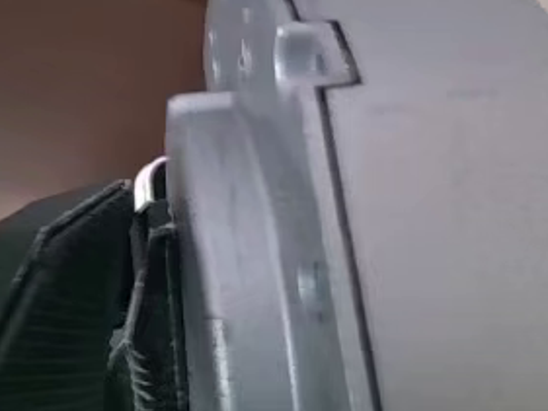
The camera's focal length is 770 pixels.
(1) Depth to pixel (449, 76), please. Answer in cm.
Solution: 7
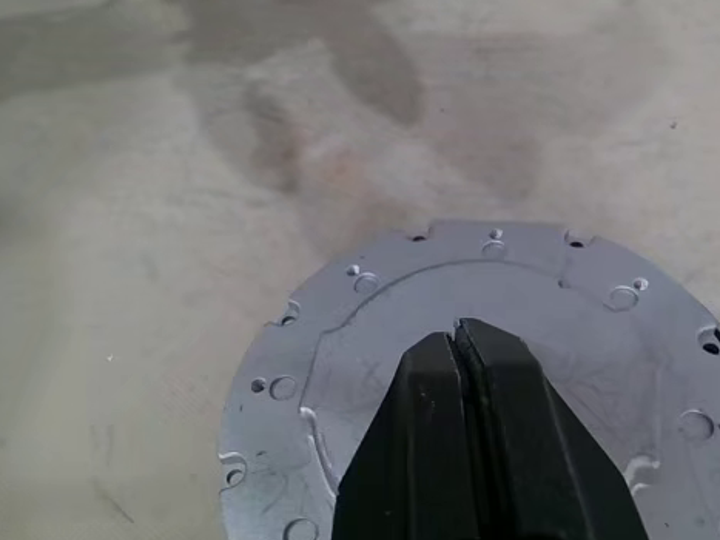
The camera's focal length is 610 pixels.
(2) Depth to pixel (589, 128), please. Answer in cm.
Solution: 20
